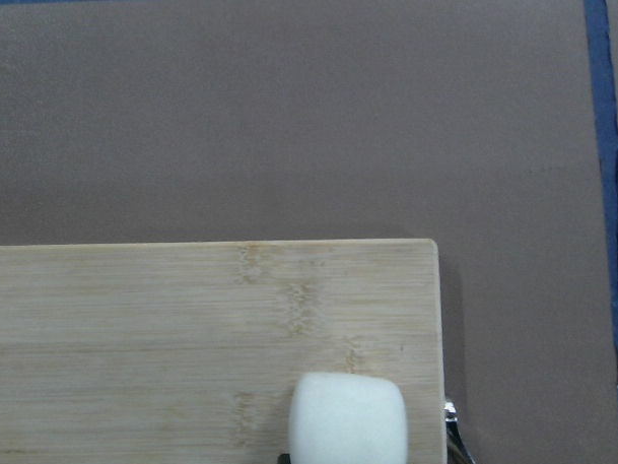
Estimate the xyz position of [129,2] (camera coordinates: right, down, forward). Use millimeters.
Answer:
(-76, -97, 198)

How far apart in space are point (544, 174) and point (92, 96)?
0.616 feet

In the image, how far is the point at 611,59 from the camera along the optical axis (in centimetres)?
19.5

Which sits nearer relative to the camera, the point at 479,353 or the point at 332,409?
the point at 332,409

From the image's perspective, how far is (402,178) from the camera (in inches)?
7.54

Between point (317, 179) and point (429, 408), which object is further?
point (317, 179)

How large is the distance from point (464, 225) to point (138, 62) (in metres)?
0.15

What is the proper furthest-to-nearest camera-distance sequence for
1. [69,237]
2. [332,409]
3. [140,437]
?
[69,237] → [140,437] → [332,409]

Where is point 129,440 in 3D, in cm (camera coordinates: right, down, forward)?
(-6.4, 7.4, 16.8)

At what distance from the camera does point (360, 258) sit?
0.17 m

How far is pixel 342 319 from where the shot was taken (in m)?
0.17

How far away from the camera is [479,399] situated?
18.3cm

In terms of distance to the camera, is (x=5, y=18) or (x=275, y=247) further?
(x=5, y=18)

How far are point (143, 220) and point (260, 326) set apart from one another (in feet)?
0.21

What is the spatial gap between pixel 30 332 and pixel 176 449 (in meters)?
0.07

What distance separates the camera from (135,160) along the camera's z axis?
0.630ft

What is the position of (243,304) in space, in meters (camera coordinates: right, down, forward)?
(-0.024, 0.026, 0.172)

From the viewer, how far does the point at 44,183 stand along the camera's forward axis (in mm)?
191

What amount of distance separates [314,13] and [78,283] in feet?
0.47

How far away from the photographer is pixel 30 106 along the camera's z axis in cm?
19.4

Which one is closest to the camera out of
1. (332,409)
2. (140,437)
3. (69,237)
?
(332,409)

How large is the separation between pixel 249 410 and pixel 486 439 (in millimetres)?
92

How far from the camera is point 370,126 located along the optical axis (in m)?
0.19
